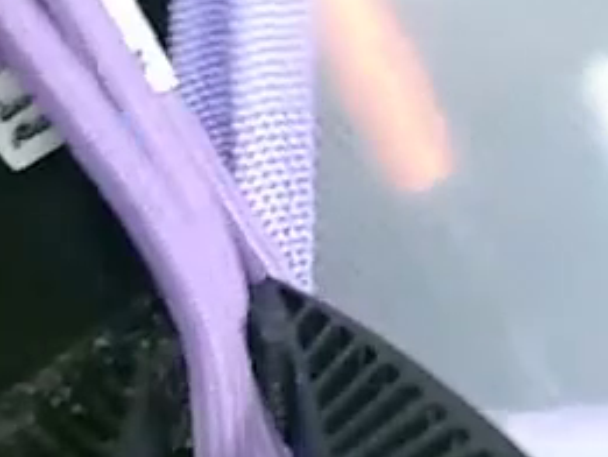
### Give me the depth of the point at x=80, y=299.
A. 0.149 m
B. 0.225 m
A. 0.149 m

### In this picture, how far from the camera is the point at x=345, y=334?
A. 0.266 m
B. 0.121 m
C. 0.180 m
D. 0.082 m
B. 0.121 m

### the camera and the point at x=387, y=68 less than 0.4 m apart?
A. No
B. Yes
B. Yes

